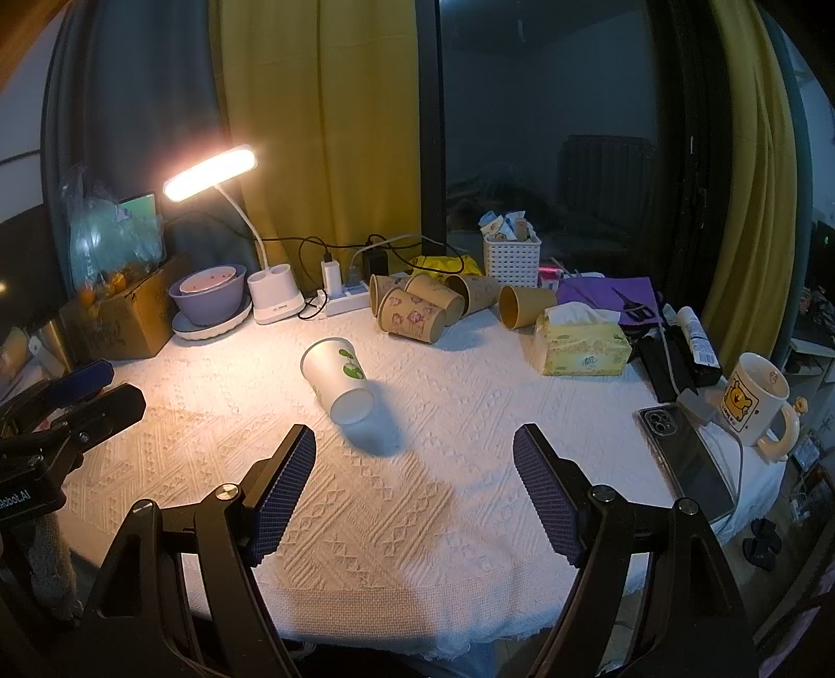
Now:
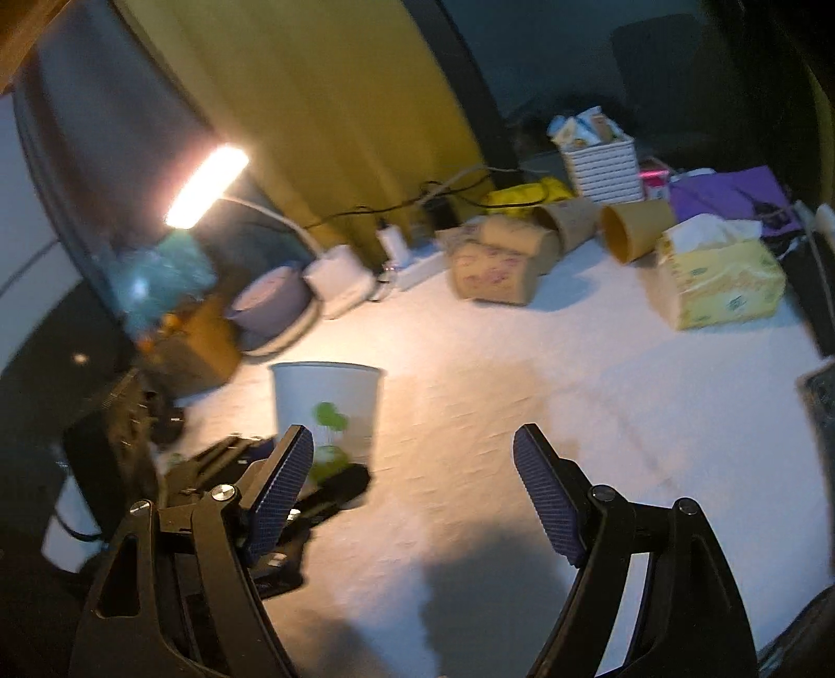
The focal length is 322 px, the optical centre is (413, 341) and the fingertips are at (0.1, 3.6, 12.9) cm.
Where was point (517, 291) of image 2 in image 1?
[428, 333]
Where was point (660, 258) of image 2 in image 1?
[538, 327]
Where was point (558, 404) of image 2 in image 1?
[450, 409]
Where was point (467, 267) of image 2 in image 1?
[395, 307]
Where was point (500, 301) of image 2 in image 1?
[412, 337]
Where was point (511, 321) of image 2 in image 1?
[419, 352]
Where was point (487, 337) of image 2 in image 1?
[400, 360]
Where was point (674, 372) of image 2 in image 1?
[536, 398]
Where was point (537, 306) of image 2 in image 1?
[440, 346]
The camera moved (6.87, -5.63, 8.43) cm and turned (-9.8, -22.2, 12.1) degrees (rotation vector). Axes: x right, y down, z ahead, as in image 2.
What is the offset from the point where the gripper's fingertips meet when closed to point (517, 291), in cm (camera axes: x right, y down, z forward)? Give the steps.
In image 1: (428, 333)
Lens distortion: too large to triangulate
Depth ≈ 30.8 cm
Right of the camera ≈ 10.5 cm
Down from the camera ≈ -5.0 cm
From the fingertips = (right, down, depth) − fingertips = (10.5, -5.0, 30.8) − (0.1, 3.6, 12.9) = (10.4, -8.6, 17.9) cm
Between the fingers? no
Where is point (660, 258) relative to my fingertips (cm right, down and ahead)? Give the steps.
In image 1: (538, 327)
Lens distortion: too large to triangulate
Depth ≈ 22.2 cm
Right of the camera ≈ 22.7 cm
Down from the camera ≈ -7.6 cm
From the fingertips = (right, down, depth) − fingertips = (22.7, -7.6, 22.2) − (0.1, 3.6, 12.9) = (22.6, -11.2, 9.3) cm
Between the fingers? no
